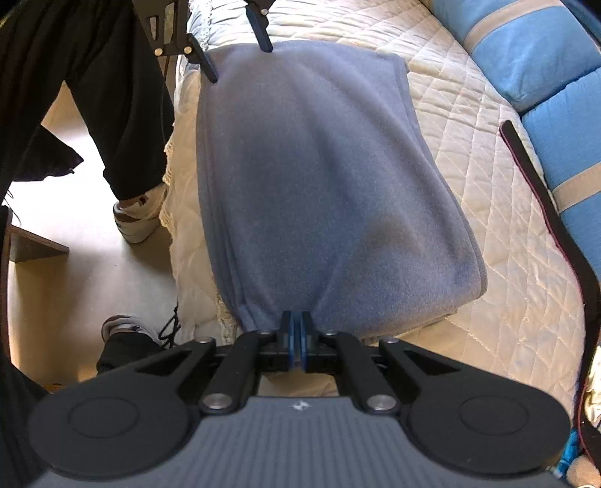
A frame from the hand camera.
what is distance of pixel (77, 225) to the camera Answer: About 0.530 m.
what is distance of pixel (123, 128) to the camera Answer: About 0.329 m.
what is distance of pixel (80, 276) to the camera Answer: About 0.497 m.
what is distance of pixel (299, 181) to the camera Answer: About 0.184 m.
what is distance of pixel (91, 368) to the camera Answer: About 0.437 m.
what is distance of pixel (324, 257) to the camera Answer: About 0.154 m.
